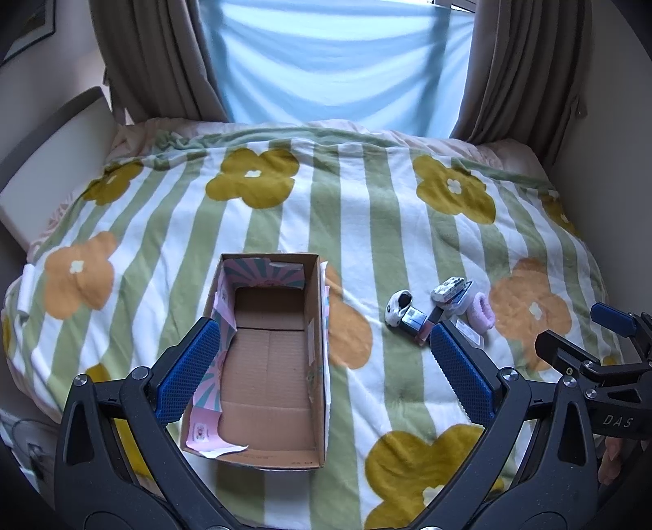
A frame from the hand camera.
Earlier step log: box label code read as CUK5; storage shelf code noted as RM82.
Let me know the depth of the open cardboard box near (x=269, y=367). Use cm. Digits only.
38.5

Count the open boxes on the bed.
There is one open box on the bed.

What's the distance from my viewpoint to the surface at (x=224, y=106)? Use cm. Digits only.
85.9

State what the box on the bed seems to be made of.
Brown cardboard

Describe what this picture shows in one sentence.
Black robot grippers with blue textured pads reach over a bed with a striped, flowered cover, where an open cardboard box sits beside a few small items.

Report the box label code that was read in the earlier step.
The box label code was CUK5.

